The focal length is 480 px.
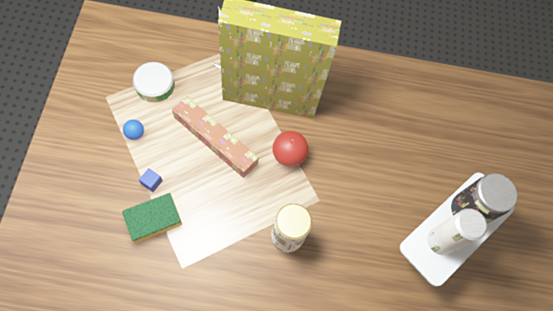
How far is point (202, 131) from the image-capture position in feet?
3.249

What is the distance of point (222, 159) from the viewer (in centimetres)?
100.5

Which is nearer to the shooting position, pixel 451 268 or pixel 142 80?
pixel 451 268

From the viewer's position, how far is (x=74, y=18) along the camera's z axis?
6.298 feet

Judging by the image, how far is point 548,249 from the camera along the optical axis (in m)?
0.990

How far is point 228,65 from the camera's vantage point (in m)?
0.930

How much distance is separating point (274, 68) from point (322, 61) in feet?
0.327

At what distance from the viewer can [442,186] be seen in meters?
1.026

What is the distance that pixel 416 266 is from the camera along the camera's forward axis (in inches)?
34.41

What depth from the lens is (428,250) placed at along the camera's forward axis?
88.7 centimetres

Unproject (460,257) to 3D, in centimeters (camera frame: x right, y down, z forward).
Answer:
(34.3, 19.0, 88.6)

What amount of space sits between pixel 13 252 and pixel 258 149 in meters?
0.508

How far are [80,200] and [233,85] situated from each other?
381 millimetres

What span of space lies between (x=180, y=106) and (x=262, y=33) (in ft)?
0.914

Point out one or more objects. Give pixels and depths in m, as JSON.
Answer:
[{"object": "can", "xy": [457, 232], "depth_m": 0.774}, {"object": "jar", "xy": [487, 197], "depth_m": 0.811}]

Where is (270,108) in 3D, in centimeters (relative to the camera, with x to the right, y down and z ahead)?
(-1.3, -10.3, 105.7)
